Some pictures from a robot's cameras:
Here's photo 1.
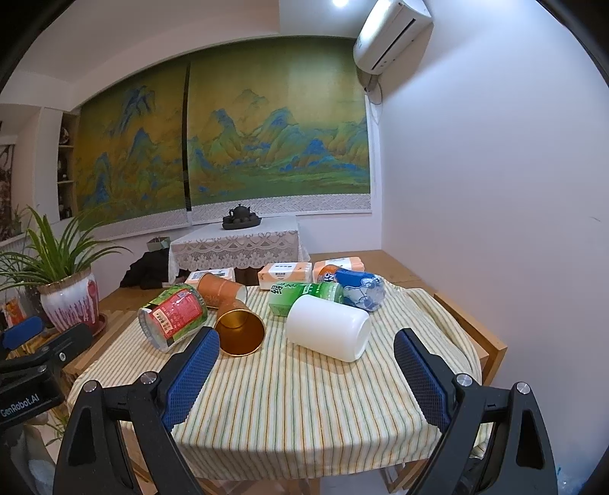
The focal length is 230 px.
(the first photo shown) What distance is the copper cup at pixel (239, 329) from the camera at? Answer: 34.6 cm
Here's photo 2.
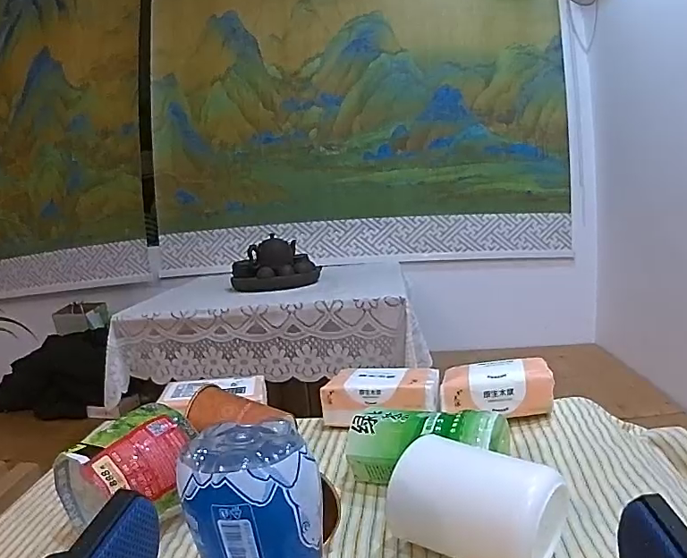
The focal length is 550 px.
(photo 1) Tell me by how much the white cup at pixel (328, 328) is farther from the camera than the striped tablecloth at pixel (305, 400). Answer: 4.3 cm
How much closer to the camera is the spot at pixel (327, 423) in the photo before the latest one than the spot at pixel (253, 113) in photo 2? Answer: 164.9 cm
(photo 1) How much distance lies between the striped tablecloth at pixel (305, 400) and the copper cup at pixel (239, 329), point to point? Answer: 16.0 cm
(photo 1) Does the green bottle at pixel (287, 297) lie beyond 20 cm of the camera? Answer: yes
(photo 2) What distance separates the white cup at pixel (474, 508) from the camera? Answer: 28.7 cm
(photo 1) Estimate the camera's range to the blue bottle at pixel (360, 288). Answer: 38.1 cm
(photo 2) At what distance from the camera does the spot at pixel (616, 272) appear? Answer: 166.6 cm
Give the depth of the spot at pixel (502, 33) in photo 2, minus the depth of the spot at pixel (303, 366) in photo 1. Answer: 145.9 cm
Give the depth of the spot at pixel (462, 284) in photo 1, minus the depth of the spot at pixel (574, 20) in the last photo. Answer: -79.7 cm
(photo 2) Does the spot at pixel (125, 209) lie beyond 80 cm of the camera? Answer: yes
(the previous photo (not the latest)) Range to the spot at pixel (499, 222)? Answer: 64.7 cm
